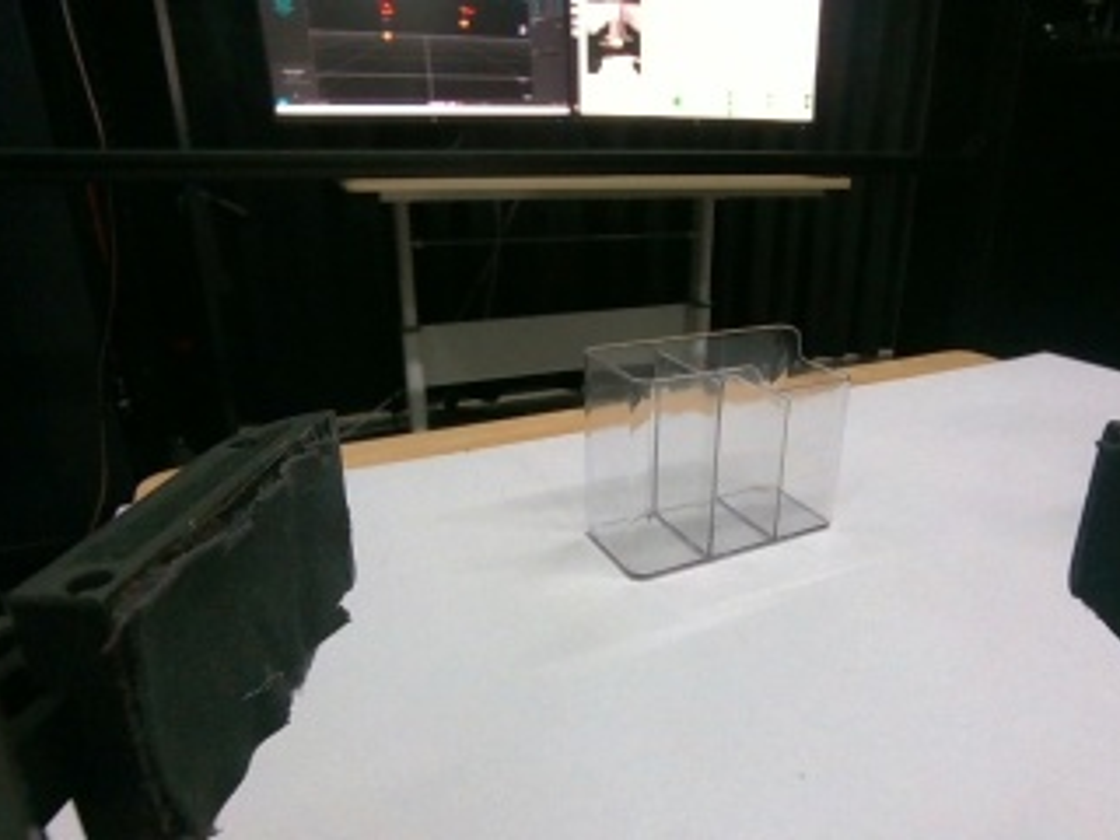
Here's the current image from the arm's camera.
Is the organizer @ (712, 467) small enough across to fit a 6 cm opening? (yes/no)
no

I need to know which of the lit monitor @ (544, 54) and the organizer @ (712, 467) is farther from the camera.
the lit monitor

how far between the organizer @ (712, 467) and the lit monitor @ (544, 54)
154.7 cm

